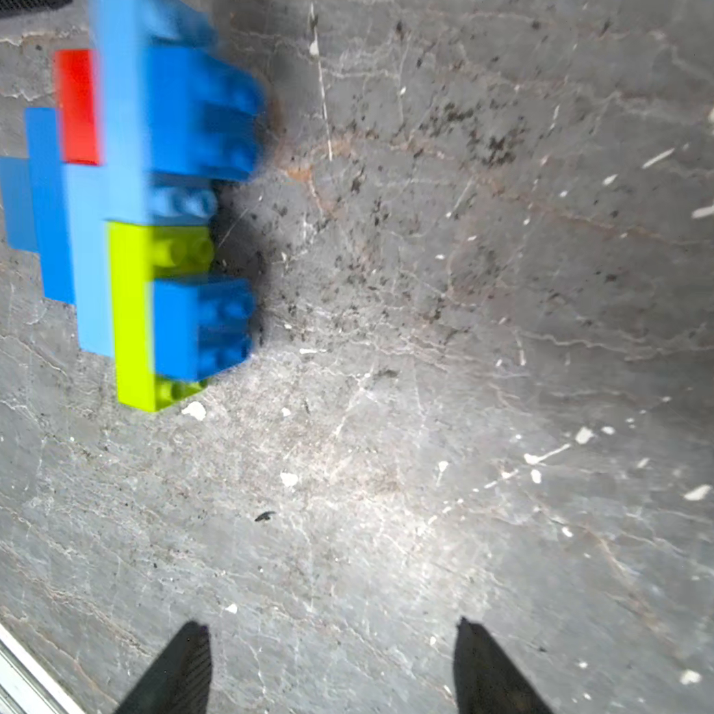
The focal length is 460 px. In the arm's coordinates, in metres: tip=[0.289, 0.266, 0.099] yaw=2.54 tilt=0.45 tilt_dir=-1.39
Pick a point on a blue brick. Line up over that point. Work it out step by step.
Blue brick: pixel (204, 306)
Spot straight below the gripper: (415, 487)
Gap right in the image ≈ -0.064 m
Gap up in the image ≈ 0.064 m
Image right, in the arm's axes = (cos(yaw), sin(yaw)) = (cos(2.54), sin(2.54)) = (-0.824, 0.566)
Image up, in the arm's axes = (-sin(yaw), cos(yaw)) = (-0.566, -0.824)
Move = gap right × image right + gap up × image up = -0.064 × (-0.824, 0.566) + 0.064 × (-0.566, -0.824) = (0.017, -0.089) m
Target = tip + move = (0.289, 0.266) + (0.017, -0.089) = (0.306, 0.177) m
Length of the move = √(0.017² + (-0.089)²) = 0.091 m
Already lined up (within 0.02 m)? 0.091 ≥ 0.02, so no
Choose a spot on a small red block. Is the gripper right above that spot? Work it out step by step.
Small red block: pixel (76, 90)
Spot straight below the gripper: (415, 487)
Gap right in the image ≈ -0.100 m
Gap up in the image ≈ 0.126 m
Image right, in the arm's axes = (cos(yaw), sin(yaw)) = (cos(2.54), sin(2.54)) = (-0.824, 0.566)
Image up, in the arm's axes = (-sin(yaw), cos(yaw)) = (-0.566, -0.824)
Move = gap right × image right + gap up × image up = -0.100 × (-0.824, 0.566) + 0.126 × (-0.566, -0.824) = (0.011, -0.160) m
Target = tip + move = (0.289, 0.266) + (0.011, -0.160) = (0.300, 0.106) m
Length of the move = √(0.011² + (-0.160)²) = 0.160 m
Lined up (within 0.02 m)? 0.160 ≥ 0.02, so no
